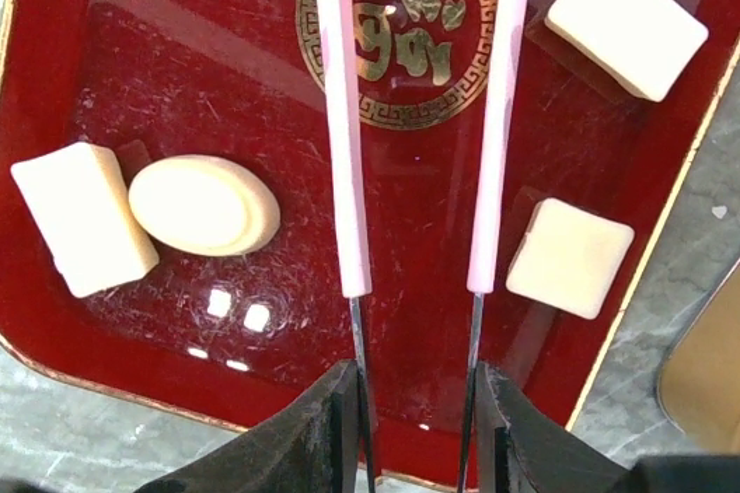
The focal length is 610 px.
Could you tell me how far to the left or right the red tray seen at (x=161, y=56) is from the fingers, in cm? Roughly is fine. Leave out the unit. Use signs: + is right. -7
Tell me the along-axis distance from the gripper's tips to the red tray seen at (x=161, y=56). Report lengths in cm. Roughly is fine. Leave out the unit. 7
